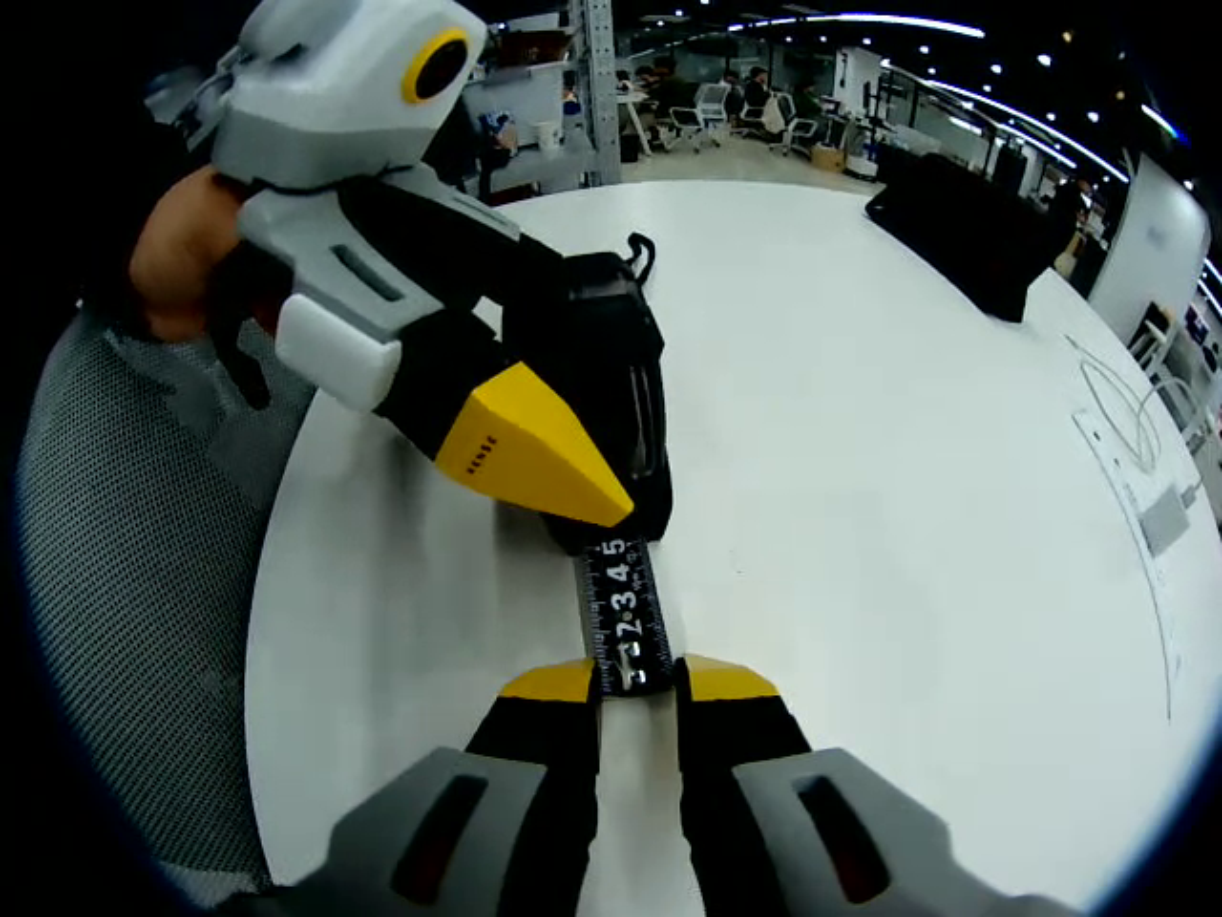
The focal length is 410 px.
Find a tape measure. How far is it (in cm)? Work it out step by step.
Pixel: (621, 612)
Opposite edges: (585, 626), (660, 610)
Size in pixels = √((660 - 585)² + (626 - 610)²) = 77 px
Real size ≈ 2.4 cm
Distance from the camera = focal length × real size / size in pixels = 410 × 2.4 / 77 = 12.8 cm
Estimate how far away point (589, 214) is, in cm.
35.2
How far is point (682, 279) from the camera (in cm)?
25.9
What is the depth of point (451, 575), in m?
0.15
